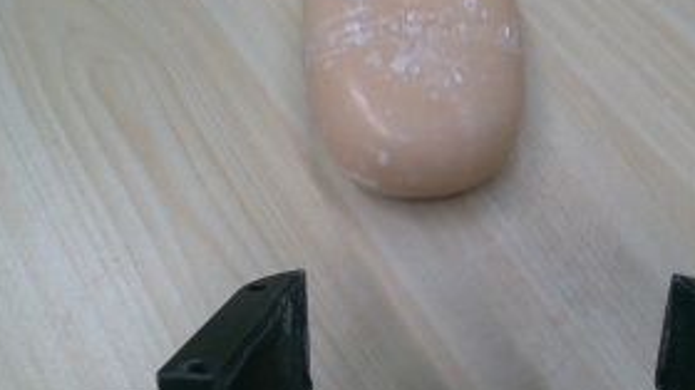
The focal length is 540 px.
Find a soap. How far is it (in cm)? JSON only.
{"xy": [415, 73], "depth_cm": 12.9}
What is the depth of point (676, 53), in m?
0.166
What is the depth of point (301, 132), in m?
0.153
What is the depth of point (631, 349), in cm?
14.1
